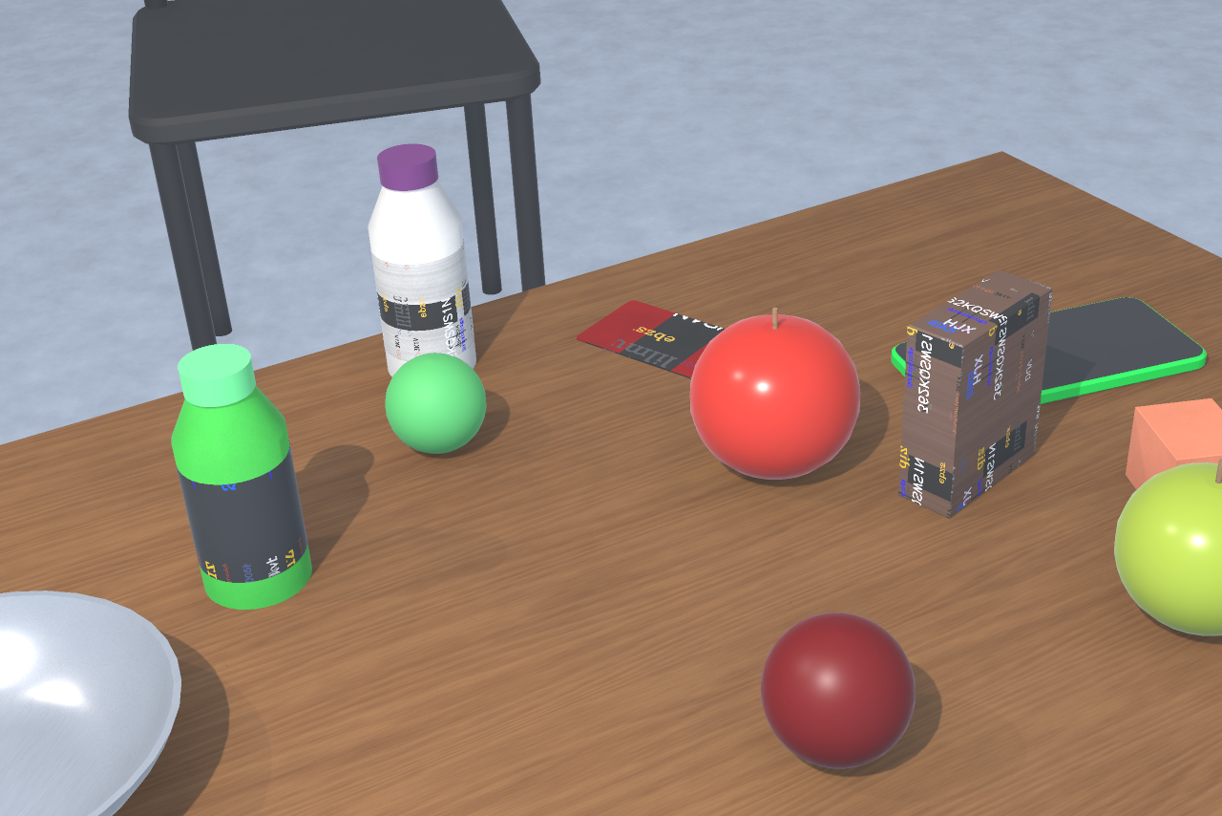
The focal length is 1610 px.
Let me check the distance from the spot at pixel 722,366 to the bottle at pixel 419,261. (in inches) Answer in JSON.
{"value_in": 7.1}
Now find how far the ball at pixel 837,690 is from the spot at pixel 853,607. (in inches) Answer in JSON.
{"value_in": 4.6}
Looking at this photo, what's the depth of the card at pixel 652,336, in inches? Answer in JSON.
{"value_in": 35.4}
